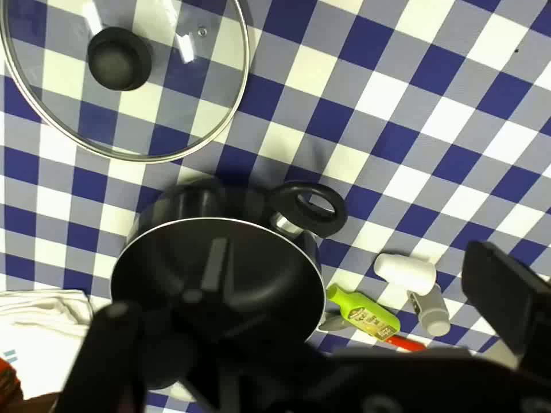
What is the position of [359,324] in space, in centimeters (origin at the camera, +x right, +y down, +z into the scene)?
(12.0, 17.0, 60.4)

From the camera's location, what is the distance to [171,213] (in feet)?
1.416

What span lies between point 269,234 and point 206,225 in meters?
0.080

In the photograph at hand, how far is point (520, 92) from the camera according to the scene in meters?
0.444

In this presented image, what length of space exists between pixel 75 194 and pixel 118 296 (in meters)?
0.140

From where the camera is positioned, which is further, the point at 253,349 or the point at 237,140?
the point at 237,140

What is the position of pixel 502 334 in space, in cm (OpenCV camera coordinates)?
(7.3, 4.1, 13.6)

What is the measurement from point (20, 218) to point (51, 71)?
0.698ft

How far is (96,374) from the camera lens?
0.086 meters

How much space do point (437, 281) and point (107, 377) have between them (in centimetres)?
58.1

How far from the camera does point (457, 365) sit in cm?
9.5

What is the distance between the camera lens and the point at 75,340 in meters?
0.614

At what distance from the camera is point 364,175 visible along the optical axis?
0.501 meters

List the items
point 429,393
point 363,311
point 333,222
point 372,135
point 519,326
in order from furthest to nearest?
point 363,311, point 372,135, point 333,222, point 519,326, point 429,393

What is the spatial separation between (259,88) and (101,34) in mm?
156

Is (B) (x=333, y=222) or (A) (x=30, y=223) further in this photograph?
(A) (x=30, y=223)

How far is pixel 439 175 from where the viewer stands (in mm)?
501

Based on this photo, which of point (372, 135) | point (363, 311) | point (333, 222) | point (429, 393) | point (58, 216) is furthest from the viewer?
point (363, 311)

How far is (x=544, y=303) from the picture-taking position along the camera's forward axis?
119 mm

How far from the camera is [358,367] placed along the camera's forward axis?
0.088 m

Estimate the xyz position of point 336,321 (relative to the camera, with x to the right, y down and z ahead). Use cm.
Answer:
(9.0, 17.2, 63.0)

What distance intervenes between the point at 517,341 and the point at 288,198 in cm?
27.4

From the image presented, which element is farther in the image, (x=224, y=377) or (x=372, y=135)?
(x=372, y=135)
